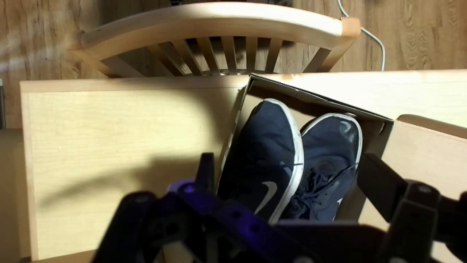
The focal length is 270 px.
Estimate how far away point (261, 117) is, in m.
0.459
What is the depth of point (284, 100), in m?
0.511
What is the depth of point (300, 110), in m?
0.513
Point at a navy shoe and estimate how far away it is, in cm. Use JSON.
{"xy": [260, 179], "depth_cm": 43.1}
